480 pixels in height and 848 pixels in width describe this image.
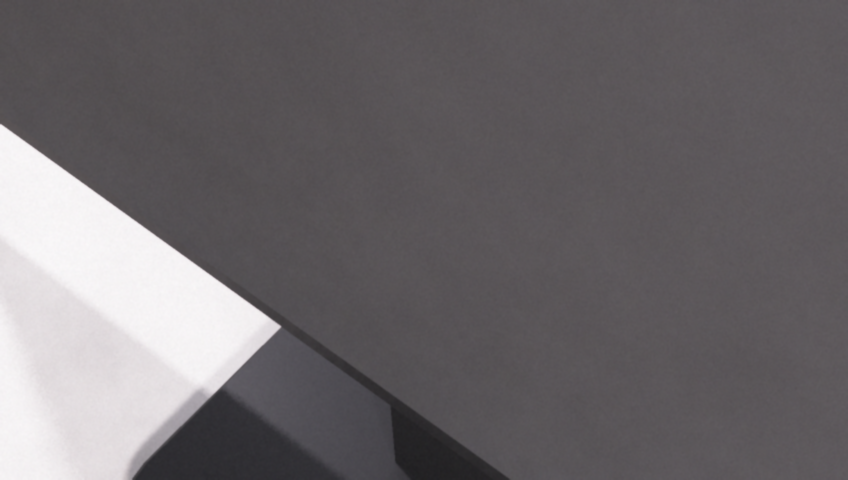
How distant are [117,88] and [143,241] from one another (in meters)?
0.189

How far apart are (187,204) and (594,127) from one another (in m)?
0.253

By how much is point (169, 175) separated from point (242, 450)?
0.140 m

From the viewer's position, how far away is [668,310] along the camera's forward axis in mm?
445

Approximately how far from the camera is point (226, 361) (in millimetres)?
737

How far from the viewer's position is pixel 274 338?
2.400 feet

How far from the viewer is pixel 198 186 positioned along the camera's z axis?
60.7 cm

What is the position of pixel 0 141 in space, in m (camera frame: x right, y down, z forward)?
(-0.204, -0.047, 0.810)

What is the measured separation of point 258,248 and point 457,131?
17.1cm

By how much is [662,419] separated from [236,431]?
0.264 m

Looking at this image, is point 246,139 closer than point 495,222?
No

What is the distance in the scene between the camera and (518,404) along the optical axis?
0.550 meters

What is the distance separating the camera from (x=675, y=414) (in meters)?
0.482

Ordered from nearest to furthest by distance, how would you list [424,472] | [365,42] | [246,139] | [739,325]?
1. [739,325]
2. [365,42]
3. [246,139]
4. [424,472]

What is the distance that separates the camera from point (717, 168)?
387 millimetres

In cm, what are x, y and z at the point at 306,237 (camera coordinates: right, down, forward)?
(-4.0, -0.1, 57.3)

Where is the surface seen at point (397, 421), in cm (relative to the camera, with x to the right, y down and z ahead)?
(-1.0, 7.1, 66.2)

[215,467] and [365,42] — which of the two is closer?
[365,42]

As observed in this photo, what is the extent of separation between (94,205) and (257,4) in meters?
0.327

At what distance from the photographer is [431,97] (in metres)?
0.452

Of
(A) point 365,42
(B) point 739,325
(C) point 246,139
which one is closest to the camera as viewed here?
(B) point 739,325

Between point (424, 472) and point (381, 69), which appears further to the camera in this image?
point (424, 472)

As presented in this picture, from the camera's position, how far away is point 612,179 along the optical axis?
420 mm
